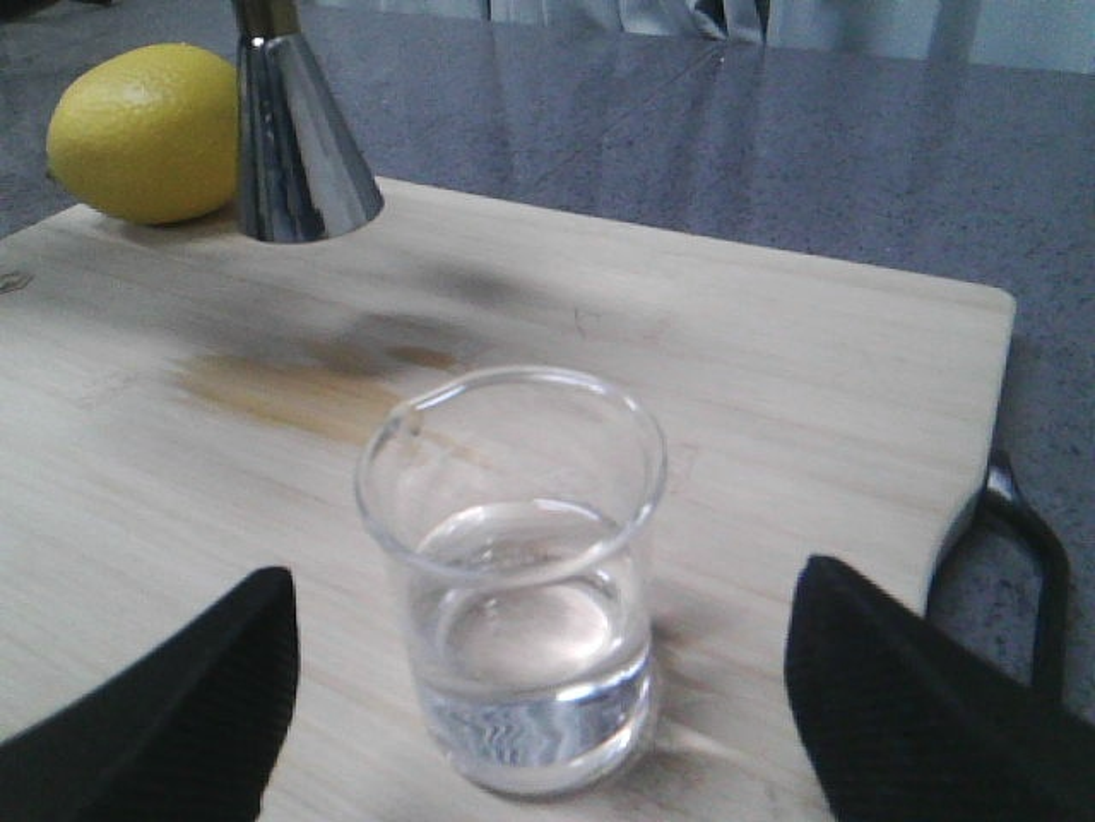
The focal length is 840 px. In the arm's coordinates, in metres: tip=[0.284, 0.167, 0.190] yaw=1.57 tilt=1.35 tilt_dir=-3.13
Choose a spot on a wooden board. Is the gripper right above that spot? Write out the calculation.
Wooden board: at (199, 375)
Where the gripper would land: (580, 820)
Error right in the image: about -0.112 m
Error up in the image: about 0.144 m
Image right, in the arm's axes = (cos(yaw), sin(yaw)) = (cos(1.57), sin(1.57)) = (0.001, 1.000)
Image up, in the arm's axes = (-sin(yaw), cos(yaw)) = (-1.000, 0.001)
Move = error right * image right + error up * image up = -0.112 * (0.001, 1.000) + 0.144 * (-1.000, 0.001) = (-0.144, -0.112) m
New position = tip + move = (0.284, 0.167) + (-0.144, -0.112) = (0.140, 0.055) m
Distance to move = sqrt((-0.144)^2 + (-0.112)^2) = 0.182 m
Lined up (within 0.02 m)? 0.182 >= 0.02, so no
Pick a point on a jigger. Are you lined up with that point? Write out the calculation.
Jigger: at (310, 189)
Where the gripper would land: (580, 820)
Error right in the image: about -0.061 m
Error up in the image: about 0.135 m
Image right, in the arm's axes = (cos(yaw), sin(yaw)) = (cos(1.57), sin(1.57)) = (0.001, 1.000)
Image up, in the arm's axes = (-sin(yaw), cos(yaw)) = (-1.000, 0.001)
Move = error right * image right + error up * image up = -0.061 * (0.001, 1.000) + 0.135 * (-1.000, 0.001) = (-0.135, -0.061) m
New position = tip + move = (0.284, 0.167) + (-0.135, -0.061) = (0.149, 0.106) m
Distance to move = sqrt((-0.135)^2 + (-0.061)^2) = 0.148 m
Lined up (within 0.02 m)? 0.148 >= 0.02, so no
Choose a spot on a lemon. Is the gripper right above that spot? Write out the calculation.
Lemon: at (142, 127)
Where the gripper would land: (580, 820)
Error right in the image: about -0.147 m
Error up in the image: about 0.236 m
Image right, in the arm's axes = (cos(yaw), sin(yaw)) = (cos(1.57), sin(1.57)) = (0.001, 1.000)
Image up, in the arm's axes = (-sin(yaw), cos(yaw)) = (-1.000, 0.001)
Move = error right * image right + error up * image up = -0.147 * (0.001, 1.000) + 0.236 * (-1.000, 0.001) = (-0.236, -0.147) m
New position = tip + move = (0.284, 0.167) + (-0.236, -0.147) = (0.048, 0.020) m
Distance to move = sqrt((-0.236)^2 + (-0.147)^2) = 0.278 m
Lined up (within 0.02 m)? 0.278 >= 0.02, so no
